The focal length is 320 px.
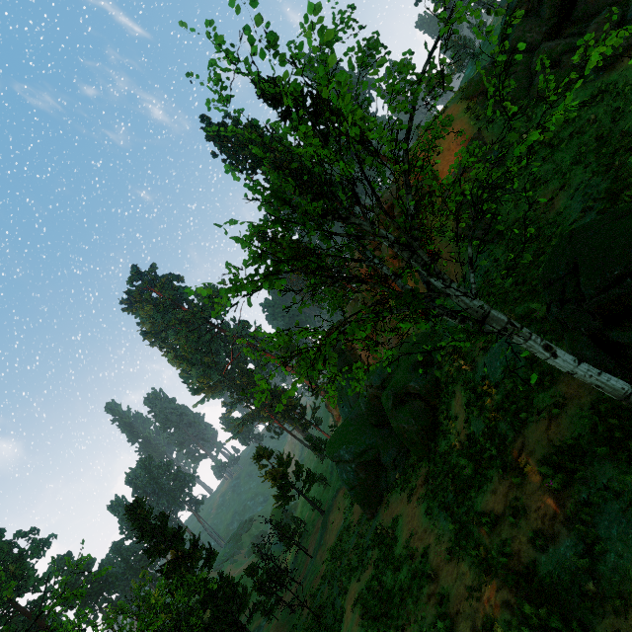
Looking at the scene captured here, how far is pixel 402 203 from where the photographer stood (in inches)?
211

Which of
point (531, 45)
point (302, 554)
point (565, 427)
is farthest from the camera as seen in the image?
point (302, 554)

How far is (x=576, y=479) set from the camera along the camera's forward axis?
736 centimetres

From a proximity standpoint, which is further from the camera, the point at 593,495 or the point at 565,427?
the point at 565,427

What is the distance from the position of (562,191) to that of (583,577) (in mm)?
13938

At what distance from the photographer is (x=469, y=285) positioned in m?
17.9

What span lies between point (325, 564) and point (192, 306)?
64.5m

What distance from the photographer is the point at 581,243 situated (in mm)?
7727

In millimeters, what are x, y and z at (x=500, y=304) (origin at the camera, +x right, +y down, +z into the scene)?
(8132, -501, 13953)

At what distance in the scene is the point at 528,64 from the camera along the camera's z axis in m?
16.6

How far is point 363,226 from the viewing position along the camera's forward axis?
649cm

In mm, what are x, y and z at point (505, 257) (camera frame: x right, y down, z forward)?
(9379, -2914, 15672)

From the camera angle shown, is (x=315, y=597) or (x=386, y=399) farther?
(x=315, y=597)

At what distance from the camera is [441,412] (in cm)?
1716

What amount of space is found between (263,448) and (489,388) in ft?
114

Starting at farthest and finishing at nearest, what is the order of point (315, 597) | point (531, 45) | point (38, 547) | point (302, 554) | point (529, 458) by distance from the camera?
1. point (38, 547)
2. point (302, 554)
3. point (315, 597)
4. point (531, 45)
5. point (529, 458)

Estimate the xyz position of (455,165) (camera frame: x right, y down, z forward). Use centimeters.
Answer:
(285, -308, 645)

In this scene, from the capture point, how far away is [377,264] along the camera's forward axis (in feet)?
21.9

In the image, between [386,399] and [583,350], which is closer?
[583,350]

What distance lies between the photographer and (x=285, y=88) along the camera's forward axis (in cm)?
456

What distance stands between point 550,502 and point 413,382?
1075cm

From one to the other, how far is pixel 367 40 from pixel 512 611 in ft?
41.4

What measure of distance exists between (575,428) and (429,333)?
1396 cm
